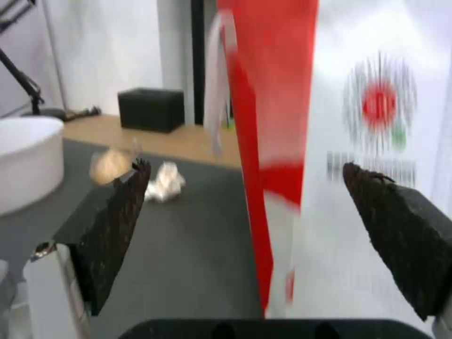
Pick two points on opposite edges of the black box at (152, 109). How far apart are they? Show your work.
Actual size ≈ 22.6 cm
Endpoints: (119, 107), (184, 112)
Size in the image = √((184 − 119)² + (112 − 107)²) = 65 px
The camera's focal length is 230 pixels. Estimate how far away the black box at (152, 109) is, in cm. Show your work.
Depth = focal length × actual size ÷ size in the image = 230 × 22.6 ÷ 65 = 80.0 cm
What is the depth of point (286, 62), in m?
0.17
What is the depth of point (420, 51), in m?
0.14
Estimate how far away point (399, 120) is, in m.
0.15
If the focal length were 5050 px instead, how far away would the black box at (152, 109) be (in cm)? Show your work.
Depth = focal length × actual size ÷ size in the image = 5050 × 22.6 ÷ 65 = 1755.8 cm
